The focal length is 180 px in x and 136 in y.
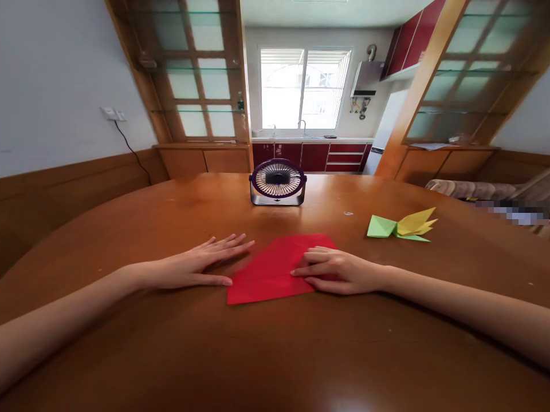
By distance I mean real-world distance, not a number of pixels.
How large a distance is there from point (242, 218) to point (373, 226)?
1.067ft

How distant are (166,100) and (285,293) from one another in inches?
88.20

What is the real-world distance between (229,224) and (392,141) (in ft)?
7.16

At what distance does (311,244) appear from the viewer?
0.36 metres

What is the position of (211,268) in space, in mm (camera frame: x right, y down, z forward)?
(-110, 145, 316)

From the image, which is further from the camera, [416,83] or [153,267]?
[416,83]

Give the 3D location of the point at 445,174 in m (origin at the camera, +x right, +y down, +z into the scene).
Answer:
(1.743, -0.431, 1.872)

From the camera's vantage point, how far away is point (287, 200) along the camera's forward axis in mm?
574

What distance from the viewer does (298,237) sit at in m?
0.39

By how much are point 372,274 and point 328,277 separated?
0.06 meters

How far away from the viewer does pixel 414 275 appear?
252 millimetres

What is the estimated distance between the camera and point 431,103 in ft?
5.26

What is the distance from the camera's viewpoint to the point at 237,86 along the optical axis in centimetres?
155.8

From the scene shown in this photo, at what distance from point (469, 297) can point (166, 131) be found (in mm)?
2280

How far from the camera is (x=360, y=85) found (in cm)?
295.2

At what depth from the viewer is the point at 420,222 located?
40.3 centimetres

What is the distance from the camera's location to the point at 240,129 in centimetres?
175.2

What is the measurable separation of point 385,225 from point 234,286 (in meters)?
0.37

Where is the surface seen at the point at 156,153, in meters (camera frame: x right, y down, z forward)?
(-1.054, -0.620, 1.639)
